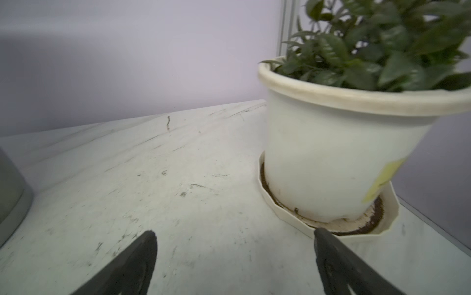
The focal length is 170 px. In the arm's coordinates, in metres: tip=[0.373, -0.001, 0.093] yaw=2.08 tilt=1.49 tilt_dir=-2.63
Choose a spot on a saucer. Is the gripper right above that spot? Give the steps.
Saucer: at (390, 216)
Spot straight below the gripper: below the image
Gap right in the image ≈ 0.170 m
Gap up in the image ≈ 0.057 m
Image right, in the arm's axes = (cos(yaw), sin(yaw)) = (cos(2.08), sin(2.08)) = (-0.487, 0.873)
Image up, in the arm's axes = (-sin(yaw), cos(yaw)) = (-0.873, -0.487)
Move = gap right × image right + gap up × image up = 0.170 × (-0.487, 0.873) + 0.057 × (-0.873, -0.487) = (-0.133, 0.121) m
Goal = tip + move = (0.373, -0.001) + (-0.133, 0.121) = (0.240, 0.120) m
Distance to move = √((-0.133)² + 0.121²) = 0.180 m
Lined up (within 0.02 m)? 0.180 ≥ 0.02, so no
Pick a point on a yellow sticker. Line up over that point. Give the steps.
Yellow sticker: at (382, 178)
Spot straight below the gripper: below the image
Gap right in the image ≈ 0.129 m
Gap up in the image ≈ 0.050 m
Image right, in the arm's axes = (cos(yaw), sin(yaw)) = (cos(2.08), sin(2.08)) = (-0.487, 0.873)
Image up, in the arm's axes = (-sin(yaw), cos(yaw)) = (-0.873, -0.487)
Move = gap right × image right + gap up × image up = 0.129 × (-0.487, 0.873) + 0.050 × (-0.873, -0.487) = (-0.106, 0.088) m
Goal = tip + move = (0.373, -0.001) + (-0.106, 0.088) = (0.267, 0.087) m
Distance to move = √((-0.106)² + 0.088²) = 0.138 m
Already lined up (within 0.02 m)? 0.138 ≥ 0.02, so no
